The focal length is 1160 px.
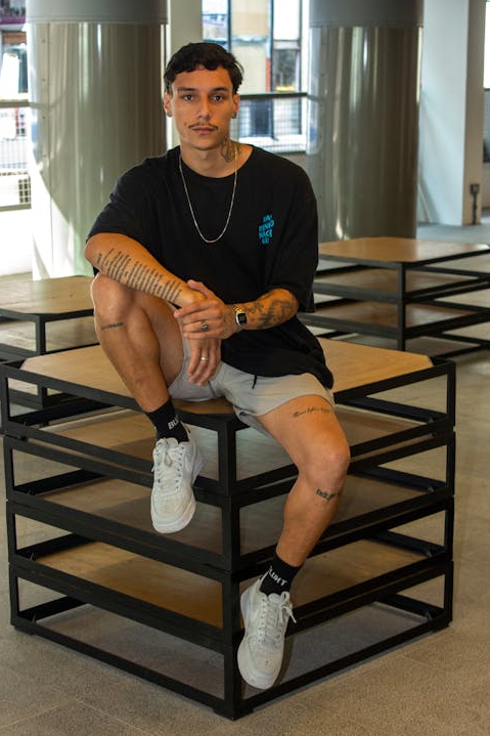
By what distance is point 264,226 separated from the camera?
259cm

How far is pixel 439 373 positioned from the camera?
270 cm

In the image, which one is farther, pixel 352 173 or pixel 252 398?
pixel 352 173

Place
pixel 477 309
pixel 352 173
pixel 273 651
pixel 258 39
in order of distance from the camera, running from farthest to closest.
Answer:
pixel 258 39 → pixel 352 173 → pixel 477 309 → pixel 273 651

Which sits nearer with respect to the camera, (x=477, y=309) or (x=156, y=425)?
(x=156, y=425)

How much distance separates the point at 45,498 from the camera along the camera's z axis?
276 centimetres

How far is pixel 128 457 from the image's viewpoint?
2.50m

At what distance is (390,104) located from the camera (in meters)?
7.91

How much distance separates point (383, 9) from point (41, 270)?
9.59ft

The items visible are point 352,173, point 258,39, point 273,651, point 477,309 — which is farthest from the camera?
point 258,39

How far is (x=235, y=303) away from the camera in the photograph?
256 centimetres

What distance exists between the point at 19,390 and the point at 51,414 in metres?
1.76

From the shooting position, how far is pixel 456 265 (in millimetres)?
8561

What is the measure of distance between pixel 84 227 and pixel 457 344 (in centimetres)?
226

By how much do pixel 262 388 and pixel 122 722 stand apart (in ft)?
2.46

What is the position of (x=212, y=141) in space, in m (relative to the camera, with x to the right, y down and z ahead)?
(-0.07, -0.50, 2.59)

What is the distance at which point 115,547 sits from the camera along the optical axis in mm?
2770

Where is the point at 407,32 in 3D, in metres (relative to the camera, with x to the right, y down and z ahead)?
(1.10, -2.27, 7.87)

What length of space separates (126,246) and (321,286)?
3.64 m

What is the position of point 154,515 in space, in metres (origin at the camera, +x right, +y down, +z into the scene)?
(-0.19, 0.30, 2.40)

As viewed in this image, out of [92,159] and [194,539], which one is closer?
[194,539]

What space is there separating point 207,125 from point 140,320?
0.47 m

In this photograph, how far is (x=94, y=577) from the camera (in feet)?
8.91
